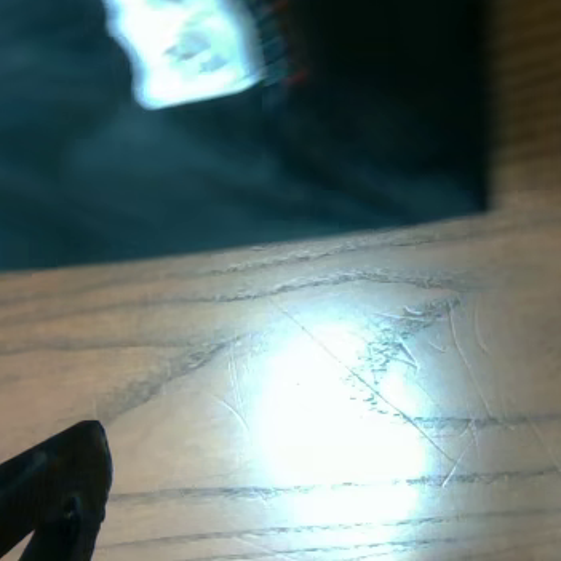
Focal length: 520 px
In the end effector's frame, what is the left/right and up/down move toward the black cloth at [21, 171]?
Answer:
Left by 4.6in, up by 1.1in.
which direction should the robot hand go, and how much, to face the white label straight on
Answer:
Left by 2.2in, up by 2.9in.
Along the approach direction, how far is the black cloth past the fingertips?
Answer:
4.1in.
